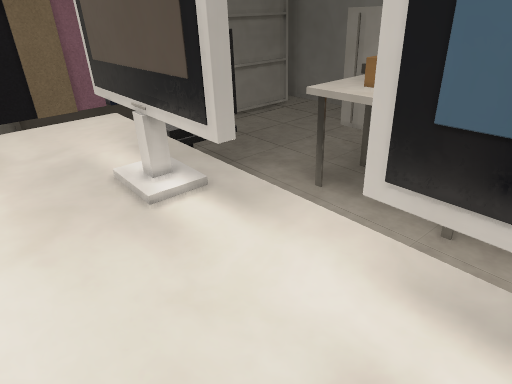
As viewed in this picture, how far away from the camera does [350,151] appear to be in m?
3.524

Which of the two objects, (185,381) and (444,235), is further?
(444,235)

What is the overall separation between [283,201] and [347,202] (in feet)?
5.481

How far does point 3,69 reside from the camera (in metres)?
2.648

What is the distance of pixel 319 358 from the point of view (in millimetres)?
566

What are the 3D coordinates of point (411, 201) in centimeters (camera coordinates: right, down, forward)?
(21.1, 1.3, 49.3)

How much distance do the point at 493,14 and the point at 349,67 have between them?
12.878ft

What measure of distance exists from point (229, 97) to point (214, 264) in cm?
36.0

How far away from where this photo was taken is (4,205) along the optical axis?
107.6cm

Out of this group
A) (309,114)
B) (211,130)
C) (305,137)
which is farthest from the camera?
(309,114)

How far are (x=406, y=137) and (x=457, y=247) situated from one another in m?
1.912

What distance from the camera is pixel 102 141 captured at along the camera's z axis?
1.599 m

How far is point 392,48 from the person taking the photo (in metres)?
0.447

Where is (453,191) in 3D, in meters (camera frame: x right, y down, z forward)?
(0.239, -0.001, 0.441)

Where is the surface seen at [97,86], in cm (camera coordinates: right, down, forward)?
(-56.8, -37.8, 130.4)

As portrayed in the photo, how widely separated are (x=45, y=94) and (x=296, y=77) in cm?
379.7

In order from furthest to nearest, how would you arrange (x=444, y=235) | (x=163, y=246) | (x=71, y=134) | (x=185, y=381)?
(x=444, y=235), (x=71, y=134), (x=163, y=246), (x=185, y=381)

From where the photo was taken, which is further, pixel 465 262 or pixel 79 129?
pixel 465 262

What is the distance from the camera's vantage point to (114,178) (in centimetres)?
122.7

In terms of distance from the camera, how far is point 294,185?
2.886 metres

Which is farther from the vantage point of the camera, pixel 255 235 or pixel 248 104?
pixel 248 104

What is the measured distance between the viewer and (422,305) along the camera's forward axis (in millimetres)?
658

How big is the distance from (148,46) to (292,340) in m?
0.744
